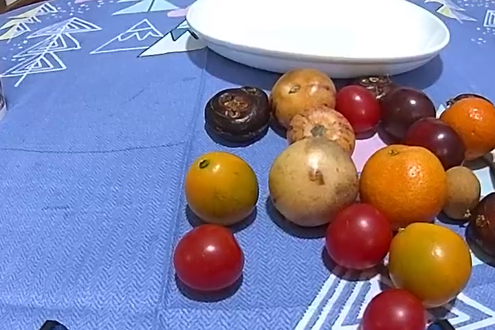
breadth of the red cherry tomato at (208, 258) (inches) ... 1.2
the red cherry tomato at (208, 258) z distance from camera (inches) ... 7.1
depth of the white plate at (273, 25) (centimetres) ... 42.4
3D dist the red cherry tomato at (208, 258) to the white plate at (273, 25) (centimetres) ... 33.0
